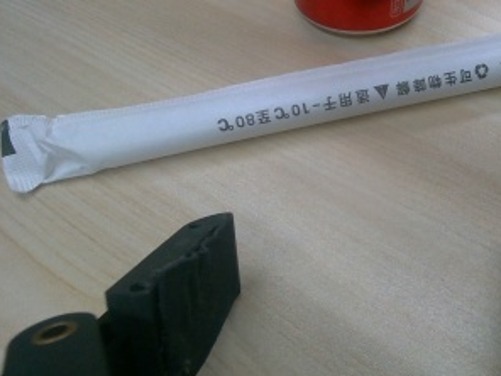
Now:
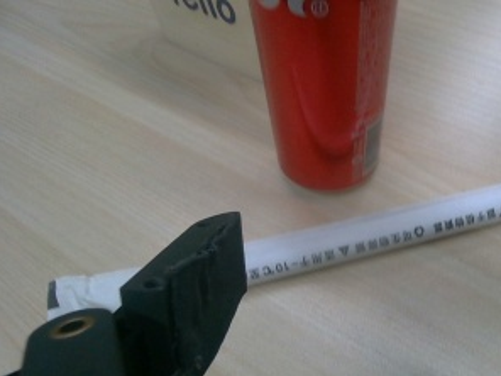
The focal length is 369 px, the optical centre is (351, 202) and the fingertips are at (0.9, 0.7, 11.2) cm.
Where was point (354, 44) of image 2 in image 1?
out of view
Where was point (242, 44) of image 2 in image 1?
out of view
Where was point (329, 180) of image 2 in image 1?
[357, 20]
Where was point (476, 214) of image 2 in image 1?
out of view
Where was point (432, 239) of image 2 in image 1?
[496, 86]
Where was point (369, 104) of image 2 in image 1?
out of view
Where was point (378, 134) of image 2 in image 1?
out of view
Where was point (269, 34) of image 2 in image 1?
out of view
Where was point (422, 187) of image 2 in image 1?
[478, 31]
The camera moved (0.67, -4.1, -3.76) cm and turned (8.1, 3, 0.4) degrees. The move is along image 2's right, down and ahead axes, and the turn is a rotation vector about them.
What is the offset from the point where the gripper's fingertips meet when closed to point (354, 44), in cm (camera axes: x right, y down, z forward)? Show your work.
In image 1: out of view, so can't triangulate
Depth by eye ≈ 13.3 cm
Right of the camera = (x - centre x) × depth / focal length = (354 - 351) × 13.3 / 369 = 0.1 cm
Down from the camera = (y - centre y) × depth / focal length = (44 - 202) × 13.3 / 369 = -5.7 cm
From the fingertips = (right, down, depth) - fingertips = (0.1, -5.7, 13.3) - (0.9, 0.7, 11.2) = (-0.8, -6.4, 2.1) cm
Between the fingers? no
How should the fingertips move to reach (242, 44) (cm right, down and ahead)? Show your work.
In image 1: out of view, so can't triangulate
Depth by eye ≈ 23.6 cm
Right of the camera = (x - centre x) × depth / focal length = (242 - 351) × 23.6 / 369 = -7.0 cm
Down from the camera = (y - centre y) × depth / focal length = (44 - 202) × 23.6 / 369 = -10.1 cm
From the fingertips = (right, down, depth) - fingertips = (-7.0, -10.1, 23.6) - (0.9, 0.7, 11.2) = (-7.9, -10.8, 12.4) cm
Between the fingers? no
